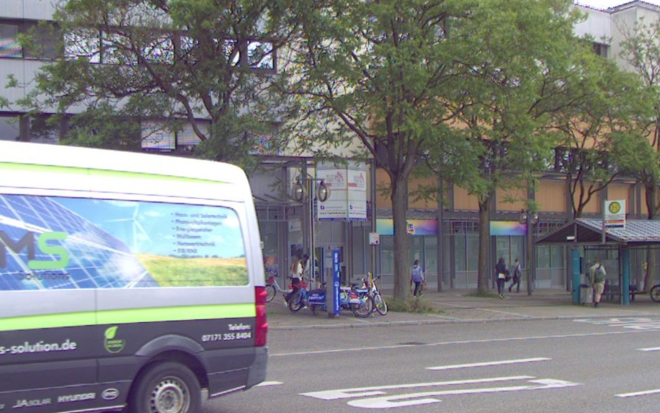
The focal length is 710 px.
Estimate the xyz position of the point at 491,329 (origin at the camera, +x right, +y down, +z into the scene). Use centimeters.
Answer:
(392, 296, 1845)

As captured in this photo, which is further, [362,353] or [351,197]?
[351,197]

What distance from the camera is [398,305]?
22869 mm

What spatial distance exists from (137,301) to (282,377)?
187cm

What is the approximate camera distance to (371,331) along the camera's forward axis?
17.0m

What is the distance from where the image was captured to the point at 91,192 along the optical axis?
6.02 metres

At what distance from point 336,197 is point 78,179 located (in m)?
25.4

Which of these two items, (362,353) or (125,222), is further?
(362,353)

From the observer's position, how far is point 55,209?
580 centimetres

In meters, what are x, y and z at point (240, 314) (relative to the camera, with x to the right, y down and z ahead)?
(-0.88, 1.03, 6.94)

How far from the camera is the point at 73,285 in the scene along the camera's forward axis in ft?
19.0

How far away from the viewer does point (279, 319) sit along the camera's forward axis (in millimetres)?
7175

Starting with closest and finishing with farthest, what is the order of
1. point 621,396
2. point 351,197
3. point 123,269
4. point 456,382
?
point 123,269 < point 621,396 < point 456,382 < point 351,197

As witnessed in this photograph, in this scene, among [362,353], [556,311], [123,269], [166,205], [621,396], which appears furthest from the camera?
[556,311]

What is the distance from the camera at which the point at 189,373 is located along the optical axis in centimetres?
648

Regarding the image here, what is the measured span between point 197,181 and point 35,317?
2.05 m

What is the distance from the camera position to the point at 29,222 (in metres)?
5.64

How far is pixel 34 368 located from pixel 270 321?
2.50 meters

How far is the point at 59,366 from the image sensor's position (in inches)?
219

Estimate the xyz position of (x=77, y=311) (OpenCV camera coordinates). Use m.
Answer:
(-2.14, 0.85, 5.75)

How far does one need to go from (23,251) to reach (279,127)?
2270 centimetres

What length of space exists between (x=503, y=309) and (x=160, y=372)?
18473 millimetres

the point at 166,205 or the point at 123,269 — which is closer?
the point at 123,269
